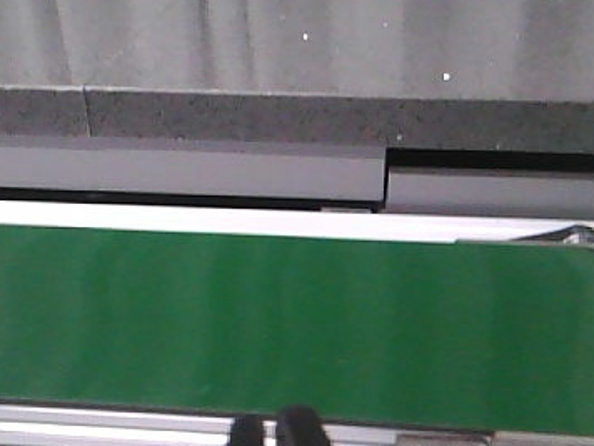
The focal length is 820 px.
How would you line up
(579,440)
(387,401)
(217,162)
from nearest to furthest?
1. (579,440)
2. (387,401)
3. (217,162)

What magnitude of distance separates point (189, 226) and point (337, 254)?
0.210 m

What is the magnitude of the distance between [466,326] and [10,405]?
0.645 ft

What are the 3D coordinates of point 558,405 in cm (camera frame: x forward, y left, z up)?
(32.0, -10.0, -7.0)

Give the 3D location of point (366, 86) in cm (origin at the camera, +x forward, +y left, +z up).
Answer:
(59.9, -5.0, 9.8)

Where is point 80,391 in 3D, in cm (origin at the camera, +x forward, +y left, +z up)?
(32.5, 8.7, -6.7)

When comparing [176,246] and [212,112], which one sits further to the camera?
[212,112]

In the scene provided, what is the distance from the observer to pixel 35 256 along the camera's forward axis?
42.2 centimetres

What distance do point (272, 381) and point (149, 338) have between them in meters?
0.063

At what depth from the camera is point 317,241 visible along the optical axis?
43.9 centimetres

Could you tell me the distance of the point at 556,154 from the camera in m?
0.616

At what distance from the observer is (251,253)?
427mm

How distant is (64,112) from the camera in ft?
1.964

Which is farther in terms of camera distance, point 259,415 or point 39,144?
point 39,144

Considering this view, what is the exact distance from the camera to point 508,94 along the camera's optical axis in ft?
1.901

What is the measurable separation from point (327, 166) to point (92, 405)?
33.7 centimetres

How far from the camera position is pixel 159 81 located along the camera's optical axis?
610 millimetres

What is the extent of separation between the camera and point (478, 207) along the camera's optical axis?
62.9 centimetres

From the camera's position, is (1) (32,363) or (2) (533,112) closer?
(1) (32,363)

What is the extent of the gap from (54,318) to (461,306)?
0.188 m

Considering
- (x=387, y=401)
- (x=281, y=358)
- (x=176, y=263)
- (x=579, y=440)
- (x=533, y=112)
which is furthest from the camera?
(x=533, y=112)

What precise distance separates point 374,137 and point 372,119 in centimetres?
1.4

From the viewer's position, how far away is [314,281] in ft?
1.323
